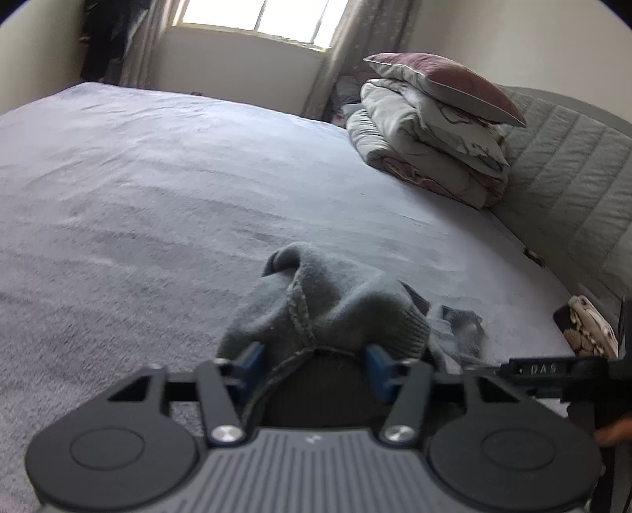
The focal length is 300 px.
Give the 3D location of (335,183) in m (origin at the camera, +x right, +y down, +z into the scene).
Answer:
(0.043, -0.198, 0.604)

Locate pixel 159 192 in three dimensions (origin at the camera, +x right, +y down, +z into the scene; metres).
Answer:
(-0.212, -0.116, 0.356)

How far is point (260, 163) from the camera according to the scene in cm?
57.0

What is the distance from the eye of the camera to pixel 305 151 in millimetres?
749

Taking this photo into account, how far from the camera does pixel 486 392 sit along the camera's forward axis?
0.079 meters

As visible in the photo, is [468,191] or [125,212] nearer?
[125,212]

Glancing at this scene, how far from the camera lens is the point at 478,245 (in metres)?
0.614

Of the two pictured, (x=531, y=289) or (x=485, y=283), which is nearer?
(x=485, y=283)

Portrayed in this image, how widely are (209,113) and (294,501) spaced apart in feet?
3.548

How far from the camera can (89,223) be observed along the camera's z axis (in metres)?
0.262

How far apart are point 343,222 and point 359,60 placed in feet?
6.976

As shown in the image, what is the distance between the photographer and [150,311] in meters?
0.214

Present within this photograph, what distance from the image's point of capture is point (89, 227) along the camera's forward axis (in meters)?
0.258

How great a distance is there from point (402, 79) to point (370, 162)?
0.373 metres

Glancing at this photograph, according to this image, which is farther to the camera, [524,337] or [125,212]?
[524,337]

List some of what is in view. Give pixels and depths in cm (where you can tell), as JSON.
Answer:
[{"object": "grey knitted sweater", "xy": [336, 299], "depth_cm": 16.8}, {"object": "pink pillow", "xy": [449, 83], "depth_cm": 62.5}, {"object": "quilted headboard", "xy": [565, 177]}, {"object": "lilac-grey bed", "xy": [157, 197], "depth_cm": 34.7}]

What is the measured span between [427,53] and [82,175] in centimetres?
247.7

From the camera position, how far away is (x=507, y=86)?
98.4 cm
